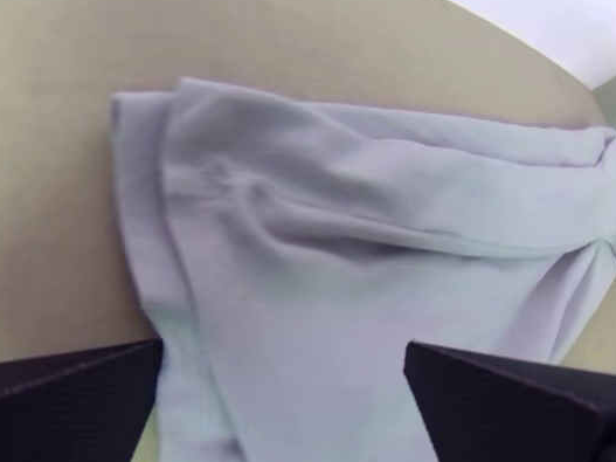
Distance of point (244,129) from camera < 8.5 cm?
no
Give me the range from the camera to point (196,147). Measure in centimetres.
12.6
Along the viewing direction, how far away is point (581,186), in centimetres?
28.0
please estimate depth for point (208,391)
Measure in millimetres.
107
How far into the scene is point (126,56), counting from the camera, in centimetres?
13.2
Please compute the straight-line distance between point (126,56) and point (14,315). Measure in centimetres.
10.0
